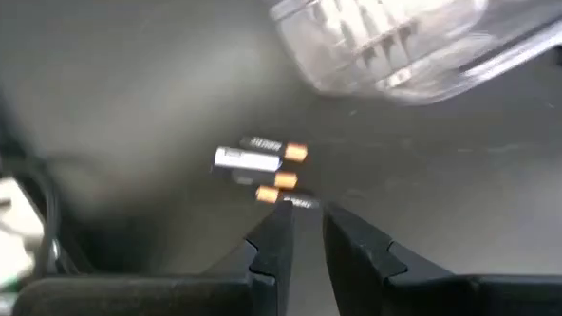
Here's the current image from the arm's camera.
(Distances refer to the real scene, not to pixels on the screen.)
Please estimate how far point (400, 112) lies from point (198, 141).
around 147 mm

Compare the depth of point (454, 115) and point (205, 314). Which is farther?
point (454, 115)

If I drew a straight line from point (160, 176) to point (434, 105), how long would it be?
around 205 mm

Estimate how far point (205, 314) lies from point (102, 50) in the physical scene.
around 212 mm

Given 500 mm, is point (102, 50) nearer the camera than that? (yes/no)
yes

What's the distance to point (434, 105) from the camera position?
around 231 mm

